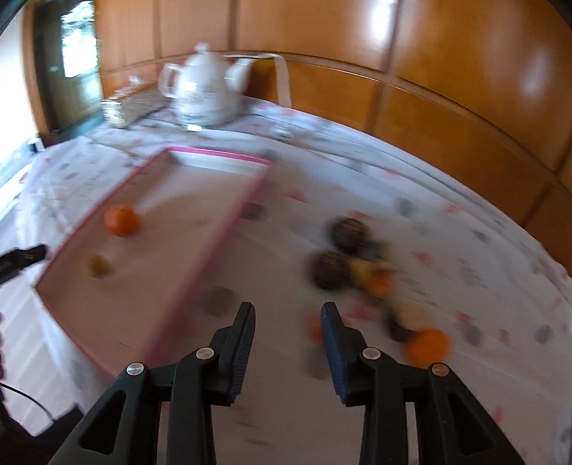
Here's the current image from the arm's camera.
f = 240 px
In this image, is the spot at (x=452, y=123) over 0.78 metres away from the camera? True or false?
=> false
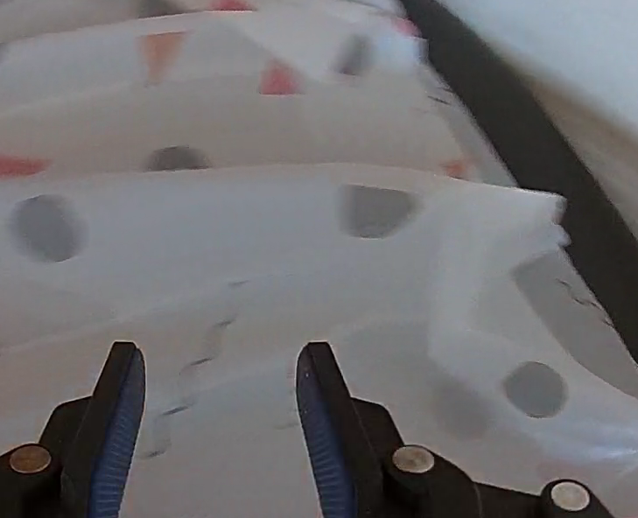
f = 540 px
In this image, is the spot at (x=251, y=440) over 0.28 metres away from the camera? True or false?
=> false
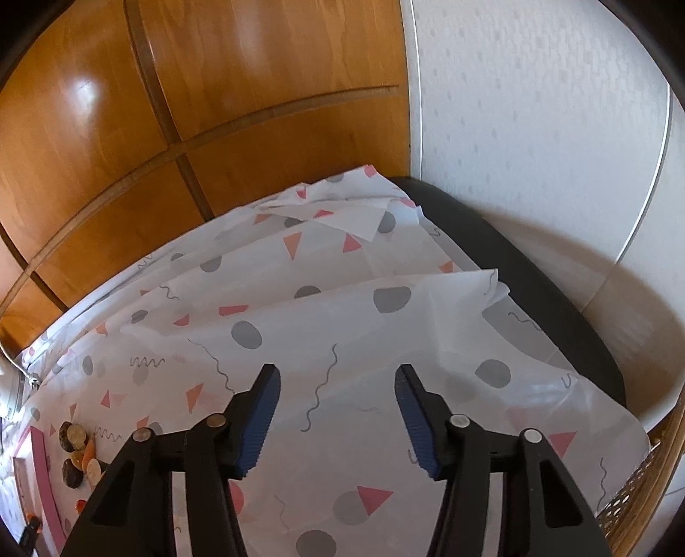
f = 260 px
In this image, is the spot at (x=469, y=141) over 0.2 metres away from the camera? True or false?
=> true
